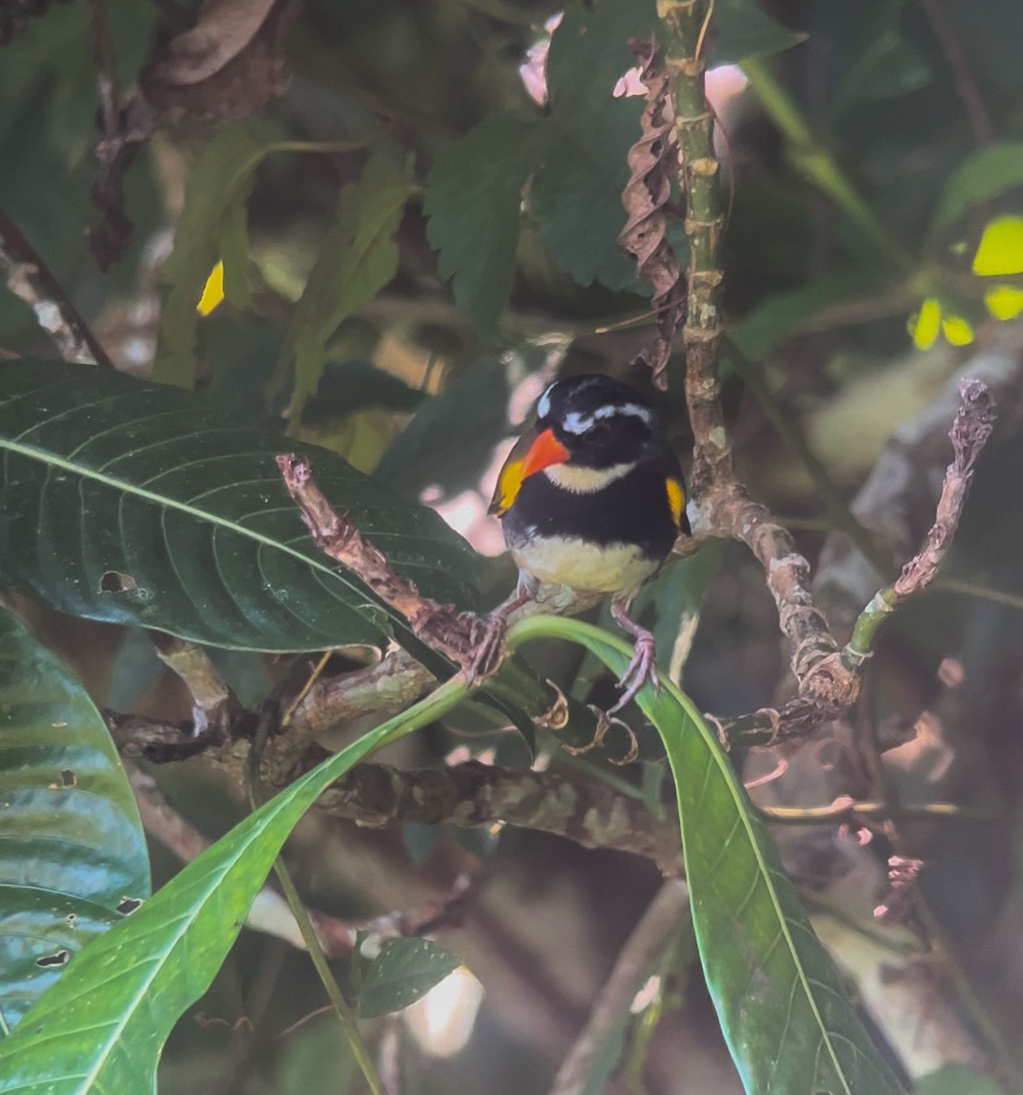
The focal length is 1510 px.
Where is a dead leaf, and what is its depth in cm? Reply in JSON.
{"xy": [654, 206], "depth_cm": 39.8}
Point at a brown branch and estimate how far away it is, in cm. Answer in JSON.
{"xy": [425, 789], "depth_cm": 47.7}
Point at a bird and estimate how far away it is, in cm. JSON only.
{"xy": [591, 505], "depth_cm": 47.0}
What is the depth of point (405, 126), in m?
0.610
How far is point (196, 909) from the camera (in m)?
0.367
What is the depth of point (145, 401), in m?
0.457
